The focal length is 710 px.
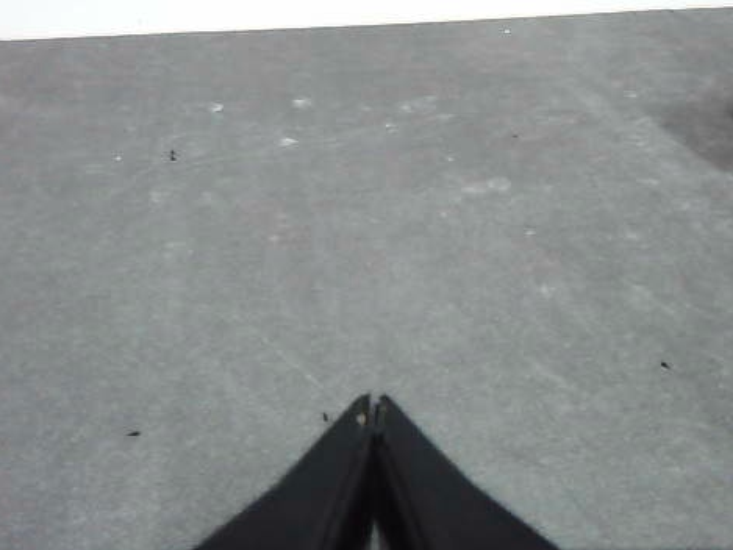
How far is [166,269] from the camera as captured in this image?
14.15 inches

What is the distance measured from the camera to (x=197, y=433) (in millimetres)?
270

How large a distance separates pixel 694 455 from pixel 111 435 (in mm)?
217

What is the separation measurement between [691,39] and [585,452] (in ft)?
1.777

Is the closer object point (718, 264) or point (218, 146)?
point (718, 264)

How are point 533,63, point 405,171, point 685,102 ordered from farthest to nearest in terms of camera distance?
point 533,63, point 685,102, point 405,171

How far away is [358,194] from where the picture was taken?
423mm

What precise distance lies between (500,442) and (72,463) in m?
0.157

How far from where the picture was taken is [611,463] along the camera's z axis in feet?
0.849

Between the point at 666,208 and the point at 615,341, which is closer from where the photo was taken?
the point at 615,341

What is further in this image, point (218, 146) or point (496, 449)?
point (218, 146)

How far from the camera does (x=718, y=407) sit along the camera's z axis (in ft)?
0.924

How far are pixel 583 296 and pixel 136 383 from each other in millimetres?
207

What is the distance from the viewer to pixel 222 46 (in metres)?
0.651

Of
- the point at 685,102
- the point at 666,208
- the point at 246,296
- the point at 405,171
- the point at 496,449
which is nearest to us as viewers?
the point at 496,449

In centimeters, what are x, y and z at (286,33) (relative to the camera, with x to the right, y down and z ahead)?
(-7.6, -23.2, 68.3)

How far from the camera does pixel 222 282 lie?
35.0 cm

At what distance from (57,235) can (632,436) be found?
0.996 ft

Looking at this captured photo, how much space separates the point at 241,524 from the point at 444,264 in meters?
0.285

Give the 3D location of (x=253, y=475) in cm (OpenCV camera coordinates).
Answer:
(-4.0, 7.2, 25.4)

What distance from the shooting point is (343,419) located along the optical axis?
11.9cm

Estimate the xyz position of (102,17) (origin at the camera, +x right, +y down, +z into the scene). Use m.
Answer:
(-0.246, -0.240, 0.668)

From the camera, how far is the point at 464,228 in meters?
0.391
